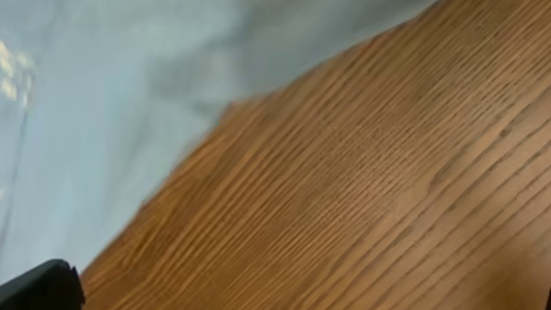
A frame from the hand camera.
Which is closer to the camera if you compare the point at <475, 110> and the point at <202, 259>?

The point at <475, 110>

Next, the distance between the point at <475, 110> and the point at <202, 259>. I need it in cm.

18.0 centimetres

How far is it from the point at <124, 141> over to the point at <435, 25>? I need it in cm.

17.3 centimetres

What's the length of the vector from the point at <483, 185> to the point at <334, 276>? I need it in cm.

10.4 centimetres

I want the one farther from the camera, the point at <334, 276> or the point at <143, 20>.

The point at <334, 276>

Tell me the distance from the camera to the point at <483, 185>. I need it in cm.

27.1 centimetres

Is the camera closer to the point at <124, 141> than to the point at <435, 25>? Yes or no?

No

